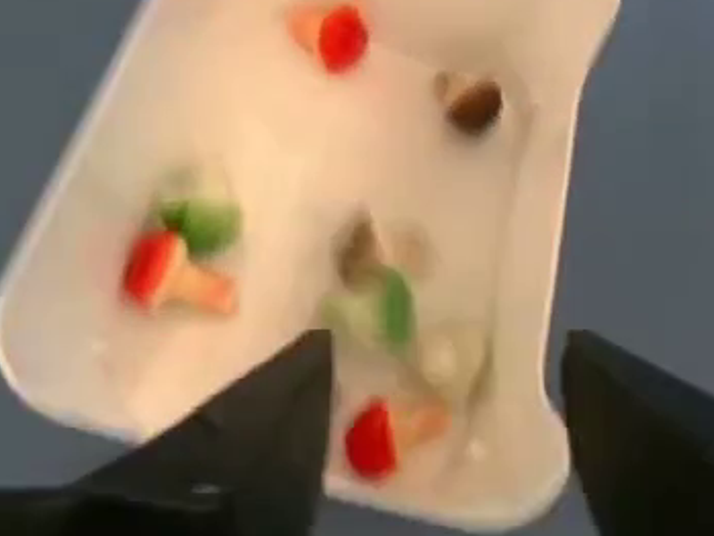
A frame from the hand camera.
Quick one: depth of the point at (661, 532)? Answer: 2.9 inches
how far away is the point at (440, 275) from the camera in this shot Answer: 10.0 inches
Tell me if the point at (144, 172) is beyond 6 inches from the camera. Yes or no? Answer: yes
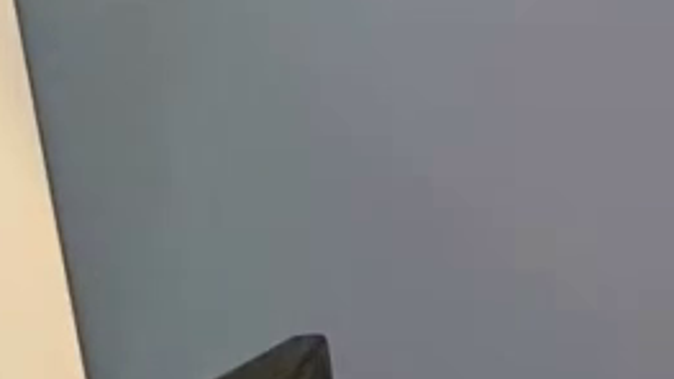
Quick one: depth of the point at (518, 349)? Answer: 8.0 inches
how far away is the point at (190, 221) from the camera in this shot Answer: 9.3 inches
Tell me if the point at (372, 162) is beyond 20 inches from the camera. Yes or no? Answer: no
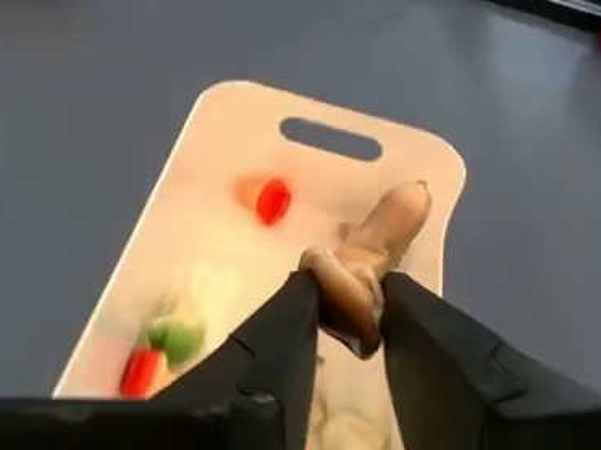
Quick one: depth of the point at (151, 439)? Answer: 1.4 inches
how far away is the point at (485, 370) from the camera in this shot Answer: 2.6 inches
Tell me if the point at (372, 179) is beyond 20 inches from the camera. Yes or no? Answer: no
